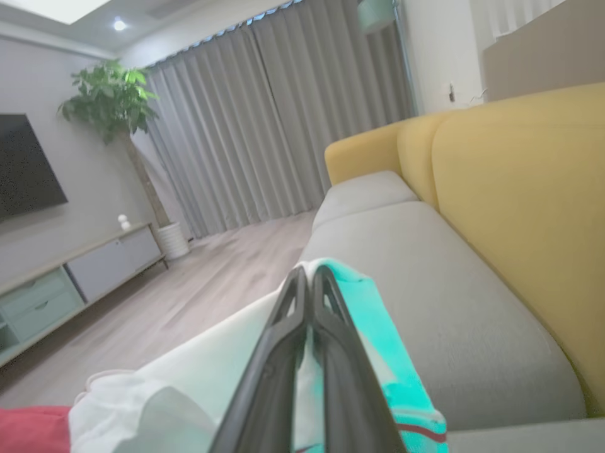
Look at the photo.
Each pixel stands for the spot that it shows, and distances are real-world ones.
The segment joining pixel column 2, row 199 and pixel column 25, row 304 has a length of 0.79 m.
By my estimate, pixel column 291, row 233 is 2.95 m from the camera.
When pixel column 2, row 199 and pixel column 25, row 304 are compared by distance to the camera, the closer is pixel column 25, row 304.
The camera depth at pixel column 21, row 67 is 2.48 m.
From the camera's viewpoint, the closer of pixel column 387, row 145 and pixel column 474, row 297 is pixel column 474, row 297.
